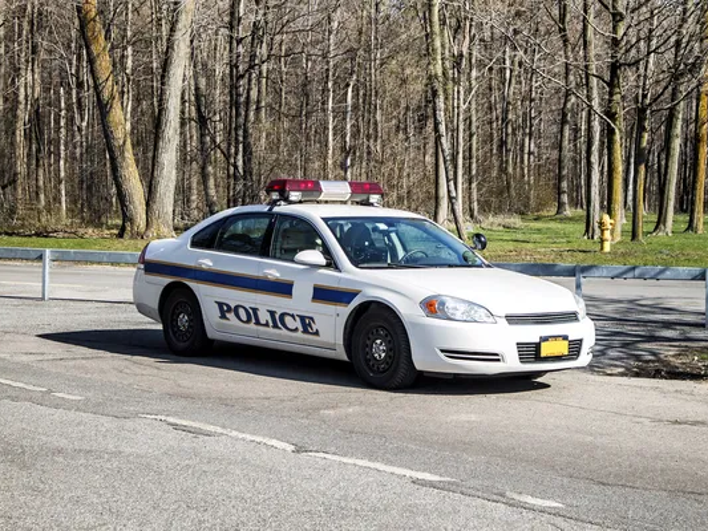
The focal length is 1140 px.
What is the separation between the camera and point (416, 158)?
50316 millimetres

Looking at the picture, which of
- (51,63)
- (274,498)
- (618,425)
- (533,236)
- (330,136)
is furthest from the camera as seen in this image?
(51,63)

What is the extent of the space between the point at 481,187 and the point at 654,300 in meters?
36.7

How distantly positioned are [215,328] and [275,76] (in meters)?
49.1

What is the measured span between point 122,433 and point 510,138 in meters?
61.0

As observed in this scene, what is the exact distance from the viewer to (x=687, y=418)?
8.43m

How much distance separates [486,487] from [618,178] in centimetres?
2550

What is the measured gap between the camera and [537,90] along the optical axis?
229ft

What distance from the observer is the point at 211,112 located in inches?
2128

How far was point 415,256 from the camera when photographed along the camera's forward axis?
10393 mm

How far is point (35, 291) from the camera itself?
18.8 metres

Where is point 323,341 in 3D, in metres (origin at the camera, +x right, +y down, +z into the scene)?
(-0.27, 0.67, 10.00)

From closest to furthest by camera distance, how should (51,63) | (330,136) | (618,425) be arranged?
(618,425) → (330,136) → (51,63)

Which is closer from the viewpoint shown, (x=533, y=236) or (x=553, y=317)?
(x=553, y=317)

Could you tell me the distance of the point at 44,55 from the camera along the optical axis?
197ft

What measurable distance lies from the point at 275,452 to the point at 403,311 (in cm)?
243

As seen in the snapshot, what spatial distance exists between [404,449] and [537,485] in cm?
115

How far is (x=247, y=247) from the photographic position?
11.0 meters

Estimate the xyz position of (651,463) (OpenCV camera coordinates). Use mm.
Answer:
(1825, 1218, 6945)

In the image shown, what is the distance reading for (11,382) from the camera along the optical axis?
963cm

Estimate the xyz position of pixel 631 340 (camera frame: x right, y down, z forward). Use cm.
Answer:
(319, 86, 1301)

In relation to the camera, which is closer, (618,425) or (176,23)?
(618,425)

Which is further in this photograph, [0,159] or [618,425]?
[0,159]
